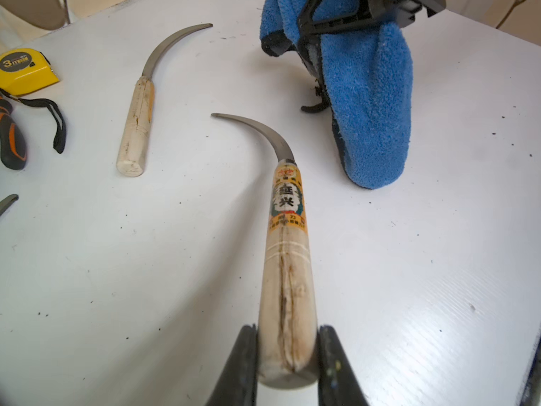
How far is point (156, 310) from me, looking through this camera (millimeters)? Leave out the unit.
203

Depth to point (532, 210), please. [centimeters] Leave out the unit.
22.1

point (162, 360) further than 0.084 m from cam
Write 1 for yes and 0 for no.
1

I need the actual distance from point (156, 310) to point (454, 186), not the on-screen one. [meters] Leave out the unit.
0.307

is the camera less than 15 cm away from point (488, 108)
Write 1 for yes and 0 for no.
0

